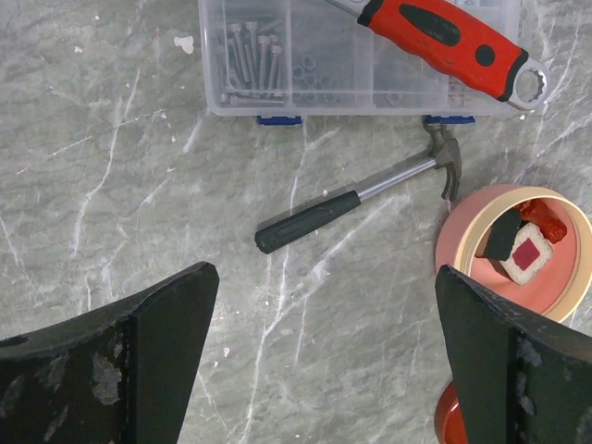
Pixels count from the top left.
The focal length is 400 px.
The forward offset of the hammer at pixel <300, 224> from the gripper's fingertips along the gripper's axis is 10.2 cm.
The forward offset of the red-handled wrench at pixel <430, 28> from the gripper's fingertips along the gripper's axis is 15.4 cm.
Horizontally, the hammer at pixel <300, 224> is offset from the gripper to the left.
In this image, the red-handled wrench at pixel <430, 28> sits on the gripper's right.
